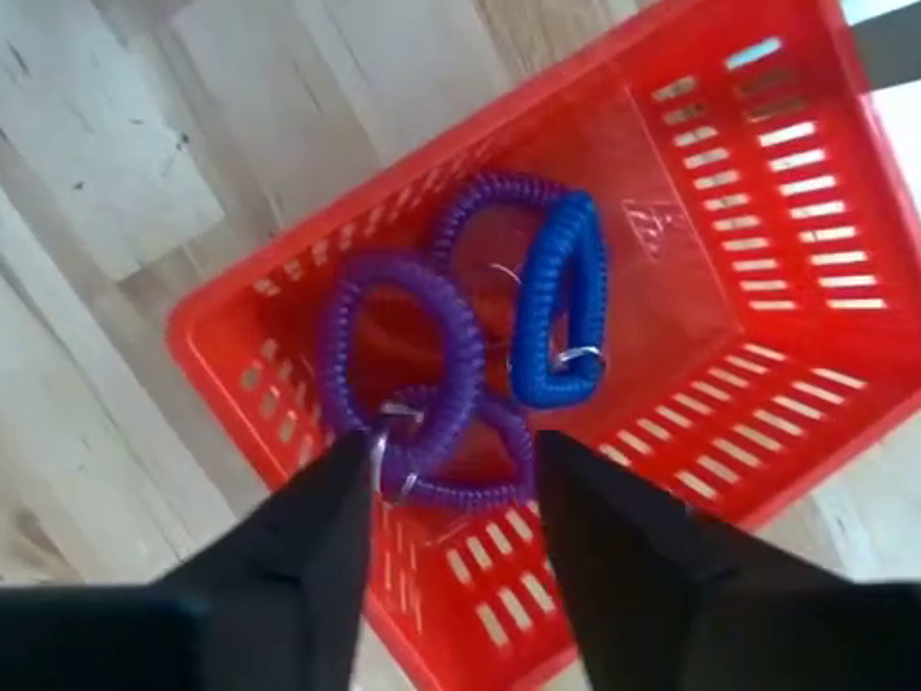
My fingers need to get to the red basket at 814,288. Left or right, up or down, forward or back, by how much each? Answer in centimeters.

10.2 cm to the right, 1.0 cm up and 6.9 cm forward.

